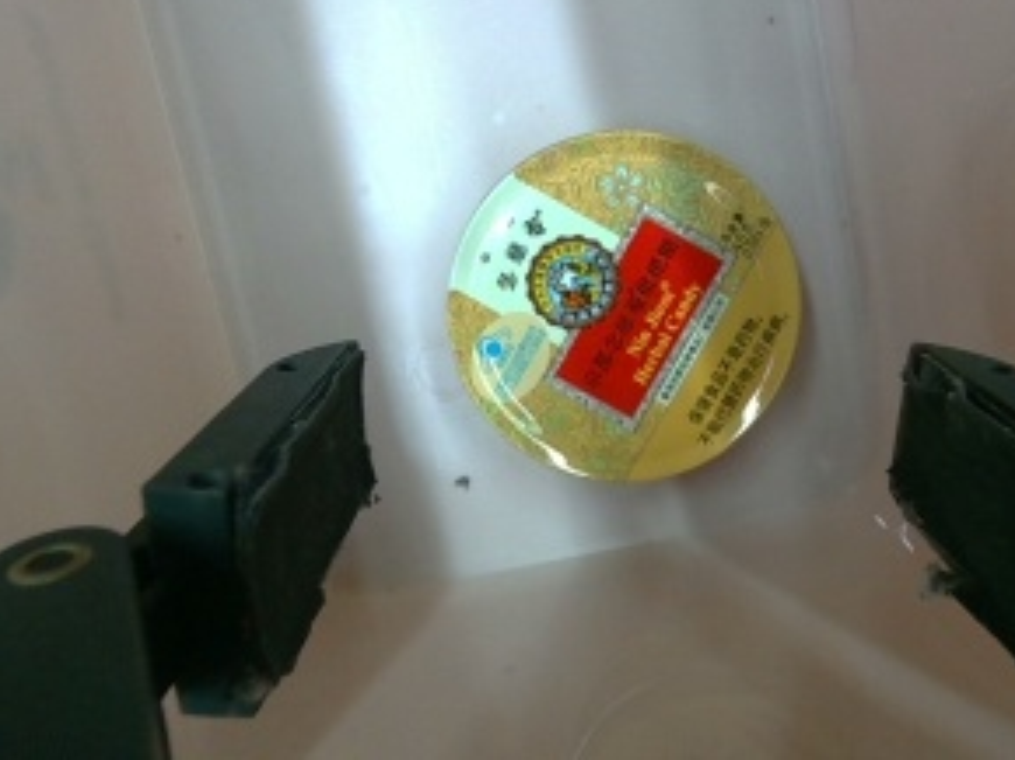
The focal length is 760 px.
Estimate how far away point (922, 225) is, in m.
0.170
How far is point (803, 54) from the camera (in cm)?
16.4
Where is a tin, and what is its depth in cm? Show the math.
Position in the image: (624, 302)
Opposite edges: (449, 304), (799, 304)
Apparent size = 799 - 449 = 350 px
True size ≈ 6.8 cm
Depth = focal length × true size / apparent size = 760 × 6.8 / 350 = 14.8 cm
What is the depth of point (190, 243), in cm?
17.0
